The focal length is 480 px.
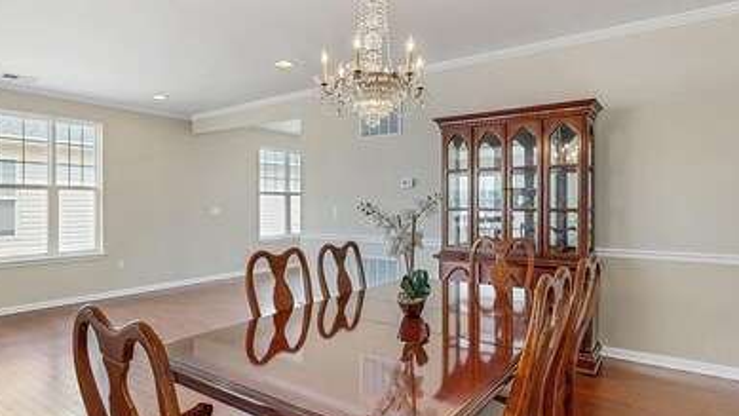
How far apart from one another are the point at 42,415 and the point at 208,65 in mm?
3261

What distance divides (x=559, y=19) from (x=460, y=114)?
1140 mm

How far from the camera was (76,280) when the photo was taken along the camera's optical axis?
5812 mm

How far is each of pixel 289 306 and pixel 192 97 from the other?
431cm

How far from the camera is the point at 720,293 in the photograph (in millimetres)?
3755

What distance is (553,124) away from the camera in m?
3.83

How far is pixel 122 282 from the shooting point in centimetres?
633

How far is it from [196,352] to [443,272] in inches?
111

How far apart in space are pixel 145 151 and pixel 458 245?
466 centimetres

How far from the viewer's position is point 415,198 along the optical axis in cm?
502

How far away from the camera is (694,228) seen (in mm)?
3819

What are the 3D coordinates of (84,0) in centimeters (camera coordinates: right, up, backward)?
(-193, 139, -307)

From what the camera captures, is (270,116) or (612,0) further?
(270,116)

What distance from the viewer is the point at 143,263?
6.56 meters

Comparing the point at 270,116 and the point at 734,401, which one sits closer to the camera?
the point at 734,401

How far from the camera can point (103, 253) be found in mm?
6066

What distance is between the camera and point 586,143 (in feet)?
12.3

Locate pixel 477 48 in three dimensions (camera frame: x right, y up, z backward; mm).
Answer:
(926, 1412, -4393)

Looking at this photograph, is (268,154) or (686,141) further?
(268,154)

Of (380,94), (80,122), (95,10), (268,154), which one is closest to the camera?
(380,94)

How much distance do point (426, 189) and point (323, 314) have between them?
8.85 feet

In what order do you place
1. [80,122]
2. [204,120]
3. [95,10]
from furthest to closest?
[204,120], [80,122], [95,10]

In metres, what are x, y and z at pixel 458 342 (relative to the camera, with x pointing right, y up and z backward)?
(0.34, -0.54, -1.99)
